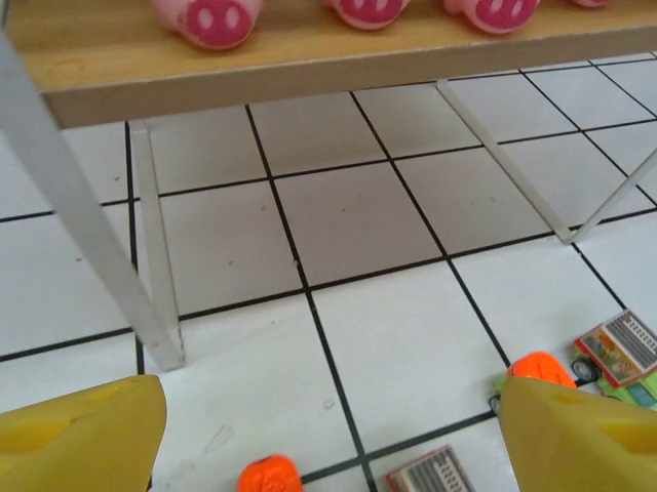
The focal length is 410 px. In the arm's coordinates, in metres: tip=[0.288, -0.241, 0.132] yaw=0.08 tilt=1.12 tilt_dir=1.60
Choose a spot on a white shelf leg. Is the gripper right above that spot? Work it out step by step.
White shelf leg: at (28, 125)
Going straight down, the gripper lands at: (304, 468)
Gap right in the picture ~ -0.075 m
Gap up in the picture ~ 0.050 m
Picture right, in the arm's axes = (cos(yaw), sin(yaw)) = (cos(0.08), sin(0.08)) = (0.997, 0.080)
Picture up, in the arm's axes = (-sin(yaw), cos(yaw)) = (-0.080, 0.997)
Move = gap right * picture right + gap up * picture up = -0.075 * (0.997, 0.080) + 0.050 * (-0.080, 0.997) = (-0.079, 0.044) m
Goal = tip + move = (0.288, -0.241) + (-0.079, 0.044) = (0.209, -0.197) m
Distance to move = sqrt((-0.079)**2 + 0.044**2) = 0.090 m
Lined up (within 0.02 m)? 0.090 >= 0.02, so no
